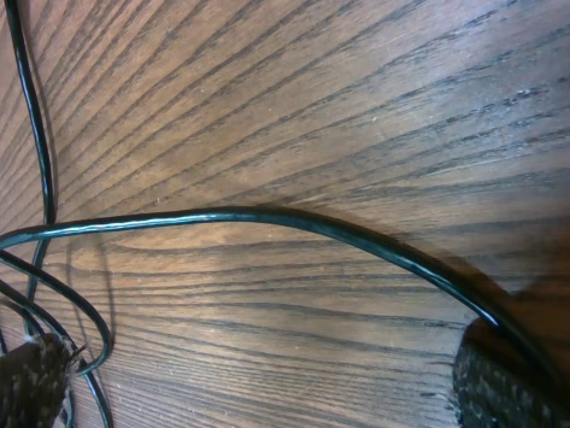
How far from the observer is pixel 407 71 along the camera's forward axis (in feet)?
0.288

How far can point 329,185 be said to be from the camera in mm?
107

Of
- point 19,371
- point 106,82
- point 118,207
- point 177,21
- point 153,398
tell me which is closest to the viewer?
point 19,371

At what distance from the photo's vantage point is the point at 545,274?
0.084 metres

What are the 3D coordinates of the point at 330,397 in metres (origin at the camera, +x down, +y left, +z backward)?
(0.060, -0.015, -0.129)

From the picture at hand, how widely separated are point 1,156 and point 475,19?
0.856 ft

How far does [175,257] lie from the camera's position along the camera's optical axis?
0.512 ft

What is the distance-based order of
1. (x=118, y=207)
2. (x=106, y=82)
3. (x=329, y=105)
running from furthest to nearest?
(x=118, y=207) > (x=106, y=82) > (x=329, y=105)

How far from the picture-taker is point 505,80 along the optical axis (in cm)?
7.8

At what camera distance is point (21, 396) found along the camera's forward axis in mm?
73

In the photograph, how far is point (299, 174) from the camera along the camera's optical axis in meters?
0.111

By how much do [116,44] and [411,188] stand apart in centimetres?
11.7

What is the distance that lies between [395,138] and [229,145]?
0.053m

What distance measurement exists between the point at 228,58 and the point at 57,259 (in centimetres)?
17.8

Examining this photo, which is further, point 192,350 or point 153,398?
point 153,398

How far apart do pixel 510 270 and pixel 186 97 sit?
10.5 cm

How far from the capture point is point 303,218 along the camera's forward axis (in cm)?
11.4

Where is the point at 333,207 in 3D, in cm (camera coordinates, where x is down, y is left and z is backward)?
(-0.2, -1.3, -10.8)

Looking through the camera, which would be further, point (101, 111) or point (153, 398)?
point (153, 398)

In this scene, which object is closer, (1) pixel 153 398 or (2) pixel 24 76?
(2) pixel 24 76

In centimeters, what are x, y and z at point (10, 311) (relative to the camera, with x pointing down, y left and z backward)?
(8.0, 22.6, -30.9)

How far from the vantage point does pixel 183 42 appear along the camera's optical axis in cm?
12.2

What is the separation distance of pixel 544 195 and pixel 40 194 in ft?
0.763
